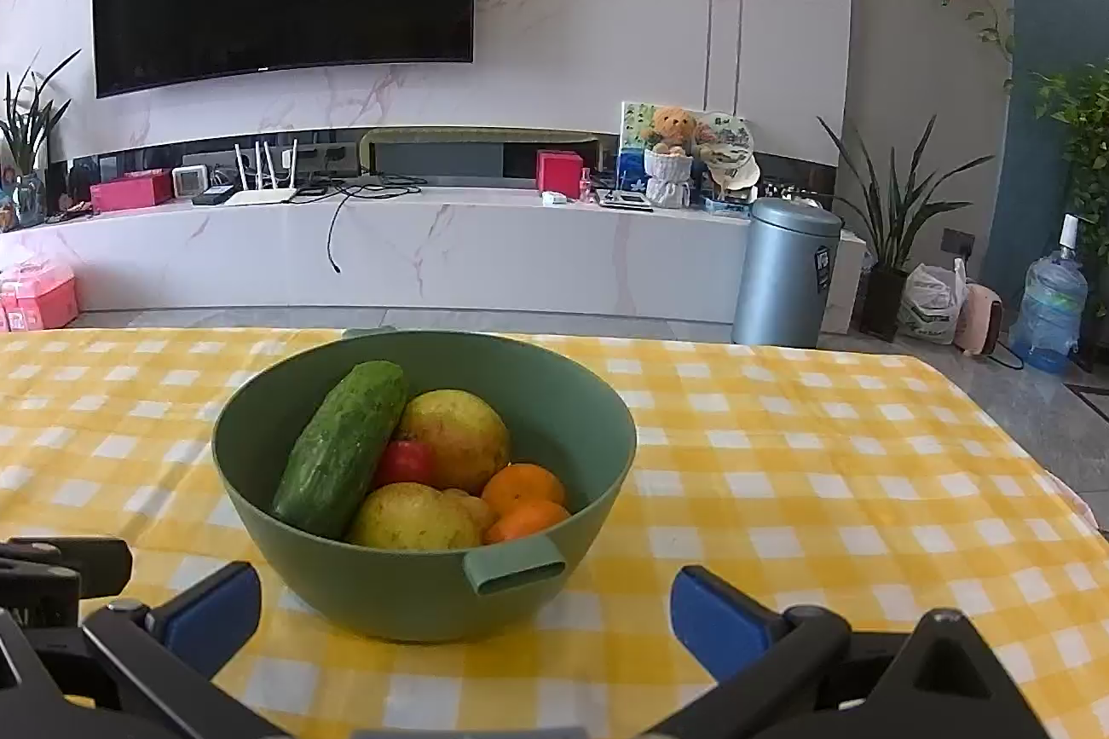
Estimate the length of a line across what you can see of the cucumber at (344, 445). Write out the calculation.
Actual size ≈ 3.8 cm
Edge pixels: (303, 428), (379, 460)
Size in pixels = √((379 - 303)² + (460 - 428)²) = 82 px
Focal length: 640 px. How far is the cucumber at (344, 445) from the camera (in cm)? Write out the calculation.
Distance from the camera = focal length · actual size / size in pixels = 640 · 3.8 / 82 = 29.7 cm
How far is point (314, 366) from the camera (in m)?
0.36
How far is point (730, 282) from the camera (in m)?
1.70
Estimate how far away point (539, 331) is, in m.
1.67
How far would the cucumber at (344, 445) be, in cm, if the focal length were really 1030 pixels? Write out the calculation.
Distance from the camera = focal length · actual size / size in pixels = 1030 · 3.8 / 82 = 47.7 cm
